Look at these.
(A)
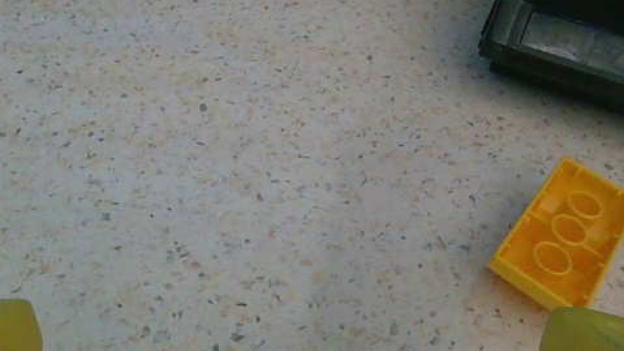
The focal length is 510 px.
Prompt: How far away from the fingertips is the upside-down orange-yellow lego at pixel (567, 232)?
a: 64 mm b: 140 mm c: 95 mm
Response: b

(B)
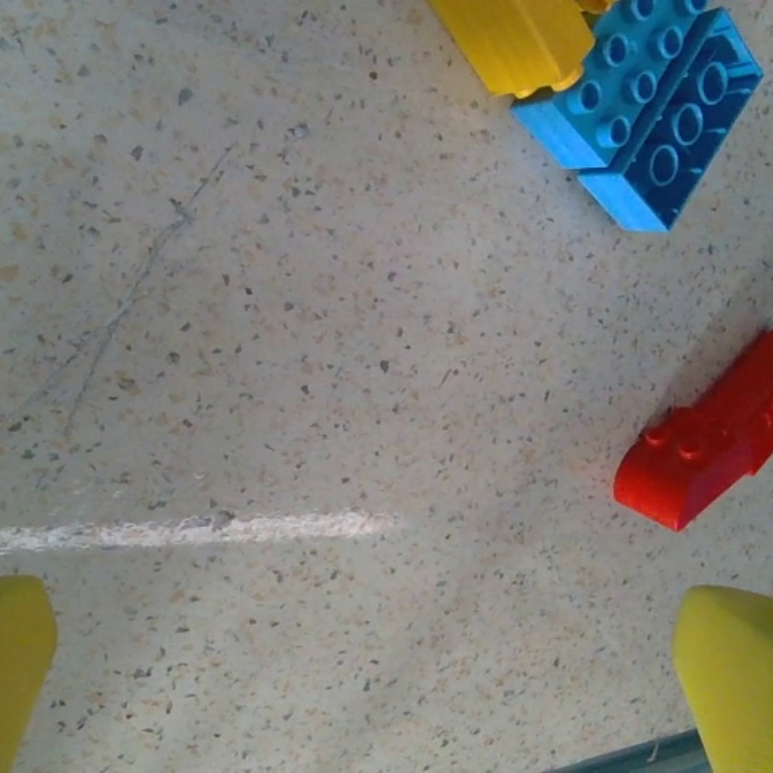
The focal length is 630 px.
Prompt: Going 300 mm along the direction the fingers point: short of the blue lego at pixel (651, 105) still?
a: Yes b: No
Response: b

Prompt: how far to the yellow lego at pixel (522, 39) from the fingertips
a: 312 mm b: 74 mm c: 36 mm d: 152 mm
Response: d

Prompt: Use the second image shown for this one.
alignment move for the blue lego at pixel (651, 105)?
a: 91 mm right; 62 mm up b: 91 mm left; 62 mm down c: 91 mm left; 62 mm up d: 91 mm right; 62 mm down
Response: a

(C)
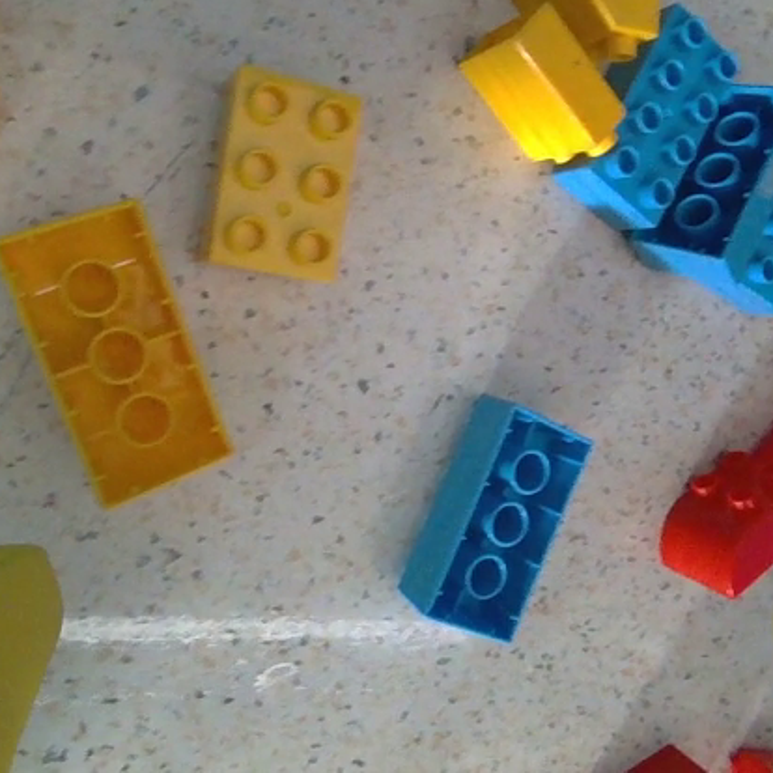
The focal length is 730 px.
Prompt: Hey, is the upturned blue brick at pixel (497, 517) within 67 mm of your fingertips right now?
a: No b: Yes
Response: a

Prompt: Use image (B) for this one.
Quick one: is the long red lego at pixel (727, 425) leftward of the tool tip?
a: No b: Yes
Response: a

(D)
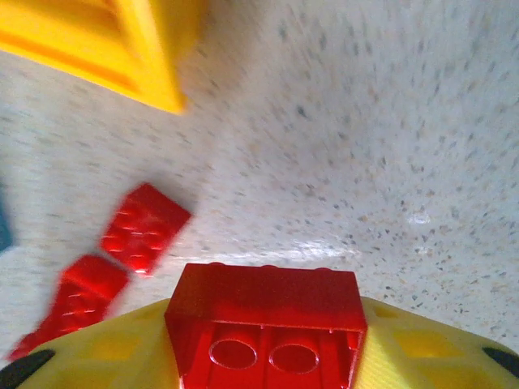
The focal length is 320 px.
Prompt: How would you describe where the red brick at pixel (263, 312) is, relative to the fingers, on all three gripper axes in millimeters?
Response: 1 mm left; 15 mm up; 13 mm back

